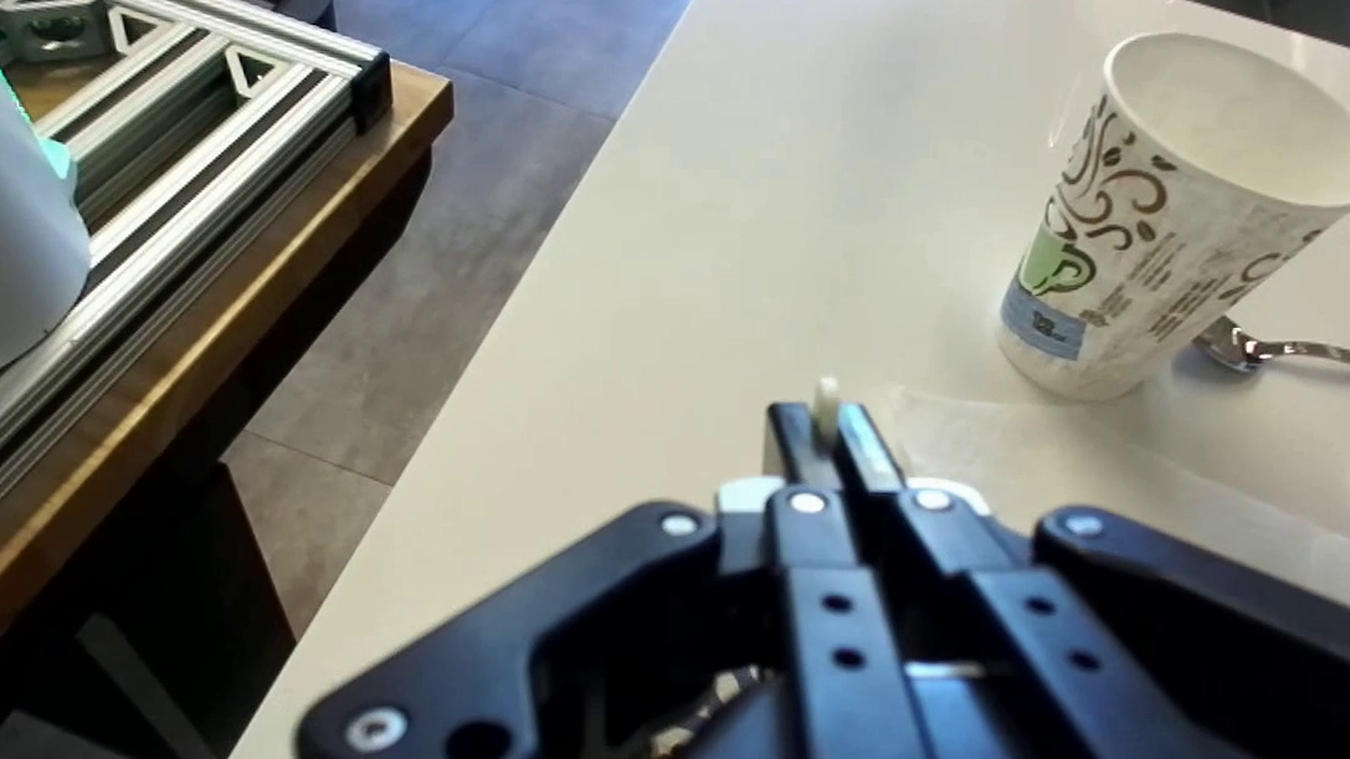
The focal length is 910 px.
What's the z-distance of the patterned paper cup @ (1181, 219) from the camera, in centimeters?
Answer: 27.4 centimeters.
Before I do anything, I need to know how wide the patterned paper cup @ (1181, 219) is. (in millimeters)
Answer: 78 millimeters.
